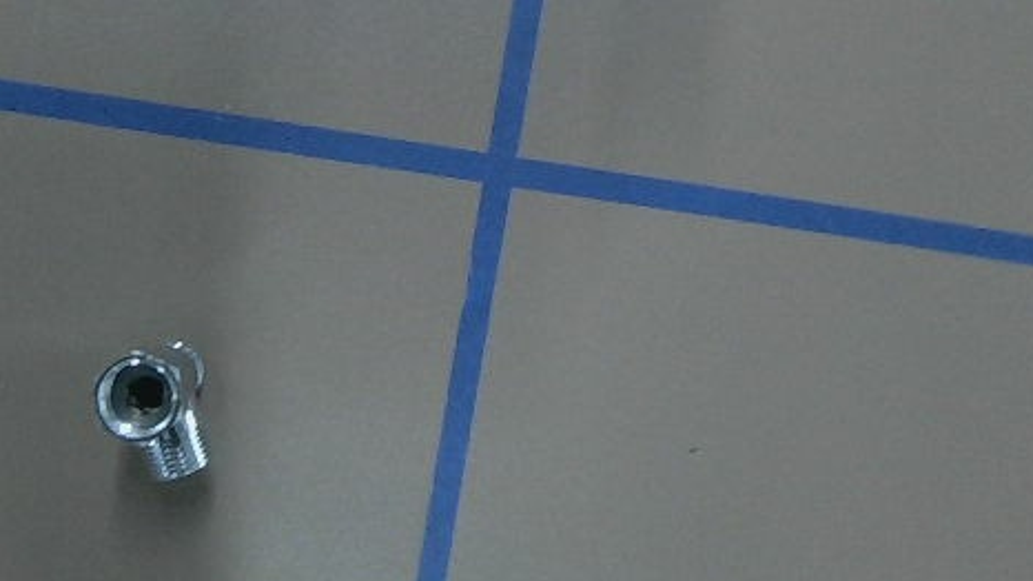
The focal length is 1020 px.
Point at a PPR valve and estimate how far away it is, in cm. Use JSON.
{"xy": [149, 391], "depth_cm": 29.9}
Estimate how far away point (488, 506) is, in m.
0.349
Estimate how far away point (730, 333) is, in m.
0.348
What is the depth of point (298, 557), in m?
0.348
